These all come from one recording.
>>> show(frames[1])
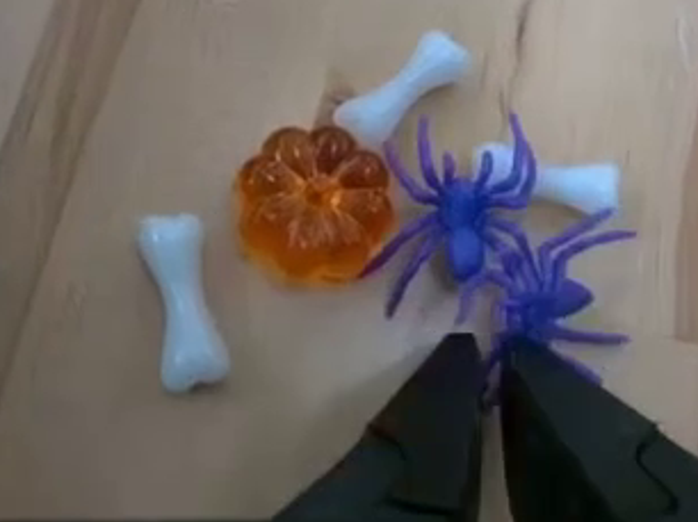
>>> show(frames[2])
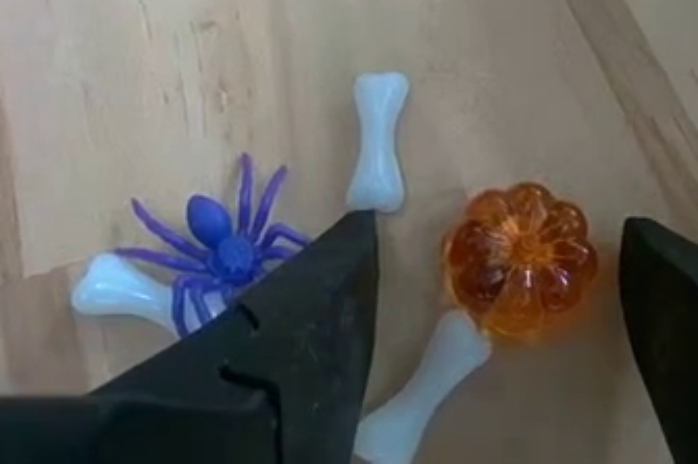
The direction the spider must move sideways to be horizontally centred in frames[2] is right.
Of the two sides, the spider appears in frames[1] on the right.
